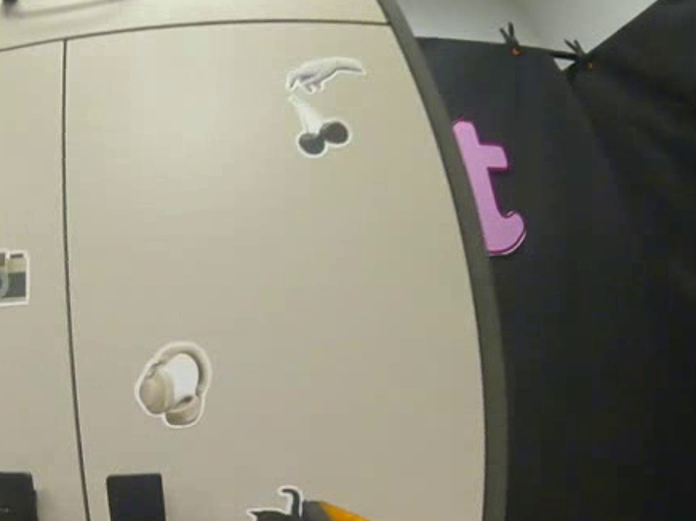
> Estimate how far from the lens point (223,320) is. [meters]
0.283 m
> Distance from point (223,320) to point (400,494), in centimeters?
16.3 cm
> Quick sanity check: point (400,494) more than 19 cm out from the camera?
Yes
